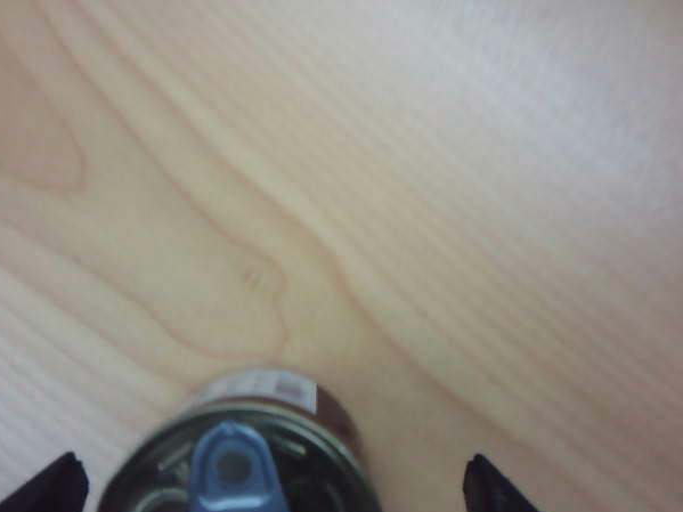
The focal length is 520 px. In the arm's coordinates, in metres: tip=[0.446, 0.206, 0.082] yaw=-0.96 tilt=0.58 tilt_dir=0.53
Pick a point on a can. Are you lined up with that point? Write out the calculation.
Can: pixel (258, 462)
Going straight down, the gripper lands at: (276, 473)
Gap right in the image ≈ -0.003 m
Gap up in the image ≈ 0.002 m
Image right, in the arm's axes = (cos(yaw), sin(yaw)) = (cos(-0.96), sin(-0.96)) = (0.574, -0.819)
Image up, in the arm's axes = (-sin(yaw), cos(yaw)) = (0.819, 0.574)
Move = gap right × image right + gap up × image up = -0.003 × (0.574, -0.819) + 0.002 × (0.819, 0.574) = (0.000, 0.004) m
New position = tip + move = (0.446, 0.206) + (0.000, 0.004) = (0.446, 0.210) m
Length of the move = √(0.000² + 0.004²) = 0.004 m
Lined up (within 0.02 m)? 0.004 < 0.02, so yes
